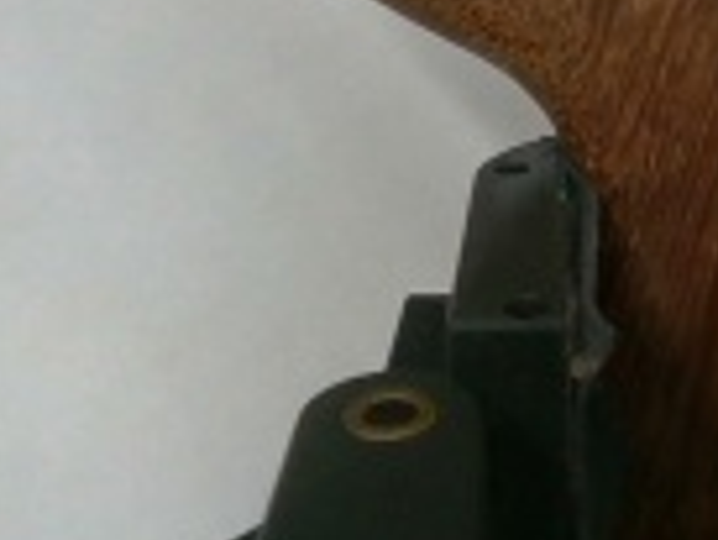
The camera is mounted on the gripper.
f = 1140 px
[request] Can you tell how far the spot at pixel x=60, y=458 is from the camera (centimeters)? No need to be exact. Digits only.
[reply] 17
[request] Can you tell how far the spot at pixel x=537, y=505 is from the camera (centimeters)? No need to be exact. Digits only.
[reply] 7
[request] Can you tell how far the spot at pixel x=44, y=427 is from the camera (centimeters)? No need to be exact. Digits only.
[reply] 17
